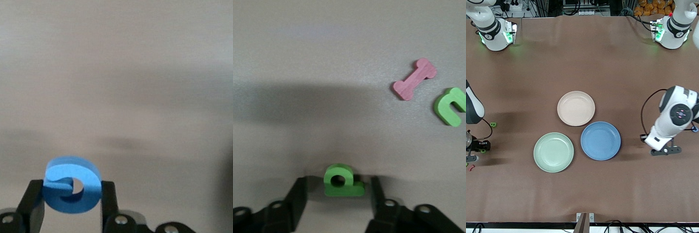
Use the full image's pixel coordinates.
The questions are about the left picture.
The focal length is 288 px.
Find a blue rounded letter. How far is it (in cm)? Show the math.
Location: (71, 185)
Opposite edges: (43, 184), (101, 184)
Size in pixels = 101 - 43 = 58 px
True size ≈ 3.0 cm
Depth = focal length × true size / size in pixels = 288 × 3.0 / 58 = 14.9 cm
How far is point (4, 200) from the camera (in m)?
0.232
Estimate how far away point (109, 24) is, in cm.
21.3
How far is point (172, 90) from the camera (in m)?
0.219
